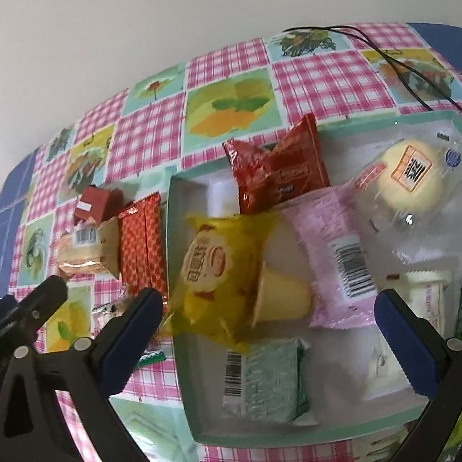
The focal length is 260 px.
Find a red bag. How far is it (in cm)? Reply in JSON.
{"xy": [283, 171], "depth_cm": 18.3}
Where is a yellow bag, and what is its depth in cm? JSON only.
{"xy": [216, 267], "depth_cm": 15.6}
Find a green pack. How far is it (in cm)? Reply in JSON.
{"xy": [266, 383], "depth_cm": 14.0}
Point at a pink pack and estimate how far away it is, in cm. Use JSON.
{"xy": [341, 250], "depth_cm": 15.0}
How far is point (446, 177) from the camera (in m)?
0.146
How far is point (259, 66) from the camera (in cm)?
30.5
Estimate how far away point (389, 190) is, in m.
0.167
